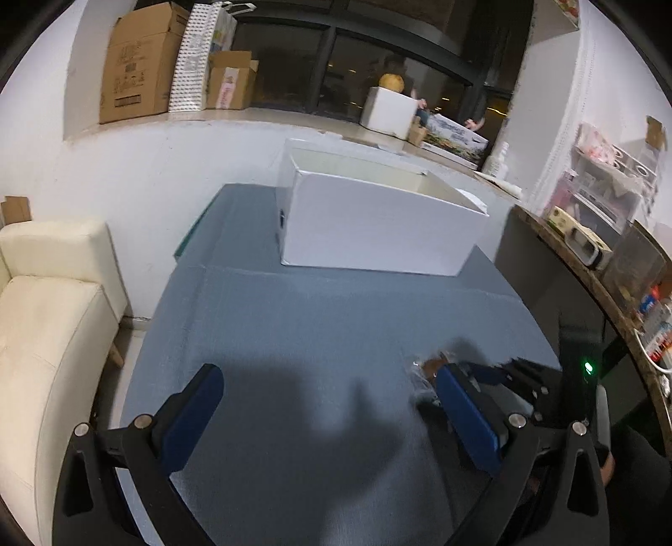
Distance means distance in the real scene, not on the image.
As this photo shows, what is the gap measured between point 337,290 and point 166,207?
1.705 feet

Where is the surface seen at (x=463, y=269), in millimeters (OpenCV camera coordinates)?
(242, -38, 428)

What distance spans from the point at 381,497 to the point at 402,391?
100 mm

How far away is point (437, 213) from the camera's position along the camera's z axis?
30.0cm

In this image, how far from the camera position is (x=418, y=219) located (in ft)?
0.991

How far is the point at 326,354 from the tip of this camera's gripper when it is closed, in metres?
0.104

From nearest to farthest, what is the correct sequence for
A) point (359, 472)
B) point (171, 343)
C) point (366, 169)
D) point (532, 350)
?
1. point (359, 472)
2. point (171, 343)
3. point (532, 350)
4. point (366, 169)

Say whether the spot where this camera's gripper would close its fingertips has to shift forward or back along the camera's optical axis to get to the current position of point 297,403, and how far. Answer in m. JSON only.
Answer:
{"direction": "forward", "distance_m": 0.058}

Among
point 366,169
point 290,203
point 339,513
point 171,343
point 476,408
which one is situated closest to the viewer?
point 476,408

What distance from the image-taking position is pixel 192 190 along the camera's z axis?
517 millimetres

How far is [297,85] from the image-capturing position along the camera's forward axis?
79.7 centimetres

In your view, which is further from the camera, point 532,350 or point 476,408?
point 532,350

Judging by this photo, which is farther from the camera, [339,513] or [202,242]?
[202,242]

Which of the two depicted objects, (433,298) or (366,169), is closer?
(433,298)

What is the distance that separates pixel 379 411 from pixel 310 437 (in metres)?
0.063

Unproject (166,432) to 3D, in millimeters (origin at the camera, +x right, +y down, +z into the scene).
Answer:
(-52, 45, 60)

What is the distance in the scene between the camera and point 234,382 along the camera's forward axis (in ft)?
0.615

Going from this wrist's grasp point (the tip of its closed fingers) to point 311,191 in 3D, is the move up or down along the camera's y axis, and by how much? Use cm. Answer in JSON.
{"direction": "up", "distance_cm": 13.7}

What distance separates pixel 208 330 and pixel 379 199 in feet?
0.732

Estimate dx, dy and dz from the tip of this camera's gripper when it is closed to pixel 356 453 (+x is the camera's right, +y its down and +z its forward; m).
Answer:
(0.019, 0.088, 0.036)

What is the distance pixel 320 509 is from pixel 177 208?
65.5 cm

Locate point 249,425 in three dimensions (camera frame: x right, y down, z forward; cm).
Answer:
(-6.0, 9.9, 16.5)

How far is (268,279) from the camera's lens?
28.6 cm

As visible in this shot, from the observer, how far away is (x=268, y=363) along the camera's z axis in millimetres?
209

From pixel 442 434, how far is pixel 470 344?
0.135 meters

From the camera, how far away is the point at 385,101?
2.410 feet

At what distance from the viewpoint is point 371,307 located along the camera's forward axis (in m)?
0.293
